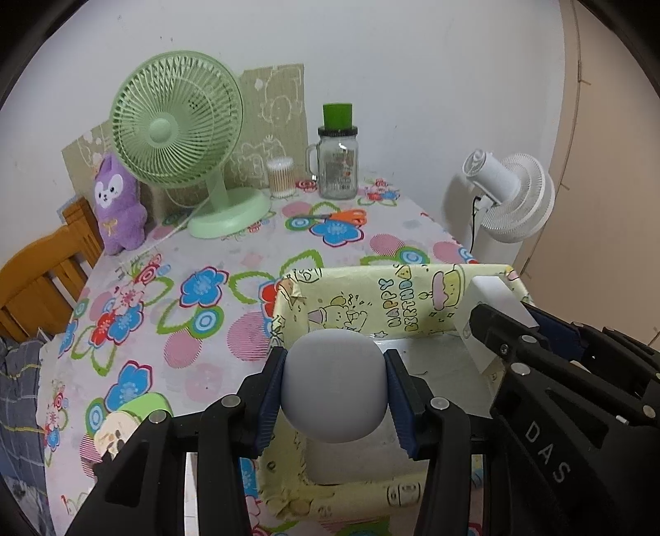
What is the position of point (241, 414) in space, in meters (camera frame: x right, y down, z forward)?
(-0.029, 0.040, 0.070)

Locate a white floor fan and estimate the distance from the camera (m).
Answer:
(507, 194), 0.536 m

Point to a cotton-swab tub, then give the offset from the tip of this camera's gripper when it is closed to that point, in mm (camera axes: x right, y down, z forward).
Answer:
(281, 176), offset (-100, -255, 331)

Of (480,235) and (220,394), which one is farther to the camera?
(480,235)

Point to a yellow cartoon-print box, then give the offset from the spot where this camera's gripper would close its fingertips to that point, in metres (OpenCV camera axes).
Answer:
(384, 305), offset (0.041, -0.021, 0.066)

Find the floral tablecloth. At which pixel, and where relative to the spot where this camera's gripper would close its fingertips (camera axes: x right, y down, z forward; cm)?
(198,289), offset (-18.4, -3.3, 18.4)

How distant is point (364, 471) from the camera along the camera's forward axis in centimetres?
16.2

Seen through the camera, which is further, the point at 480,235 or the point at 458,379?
the point at 480,235

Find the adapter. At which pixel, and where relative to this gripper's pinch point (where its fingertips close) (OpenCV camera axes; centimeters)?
[501,305], offset (9.1, -2.5, -1.5)

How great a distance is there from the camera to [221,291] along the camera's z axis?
31.0cm

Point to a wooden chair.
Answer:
(41, 272)

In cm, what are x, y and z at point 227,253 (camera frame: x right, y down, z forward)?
(-16.4, -5.3, 36.8)

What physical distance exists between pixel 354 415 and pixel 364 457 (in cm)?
11.6

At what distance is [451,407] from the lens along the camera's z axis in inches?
2.72

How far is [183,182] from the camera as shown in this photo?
31.3cm

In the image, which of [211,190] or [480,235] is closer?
[211,190]

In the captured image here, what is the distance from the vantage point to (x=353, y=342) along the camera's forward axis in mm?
110

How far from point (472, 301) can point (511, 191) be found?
62.1cm

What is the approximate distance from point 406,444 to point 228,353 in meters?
0.223

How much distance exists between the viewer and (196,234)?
0.406 metres

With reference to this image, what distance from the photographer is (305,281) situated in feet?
0.588

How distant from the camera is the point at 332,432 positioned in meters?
0.091

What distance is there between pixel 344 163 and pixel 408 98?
30.2 centimetres
